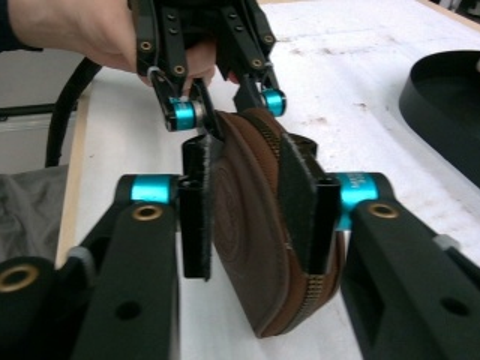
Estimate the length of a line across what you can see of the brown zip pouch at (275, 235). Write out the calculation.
Real size: about 10.3 cm
Endpoints: (219, 111), (311, 314)
Apparent size = sqrt((311 - 219)^2 + (314 - 111)^2) = 223 px
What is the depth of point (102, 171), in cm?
25.1
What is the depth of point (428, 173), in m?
0.246
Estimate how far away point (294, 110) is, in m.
0.307
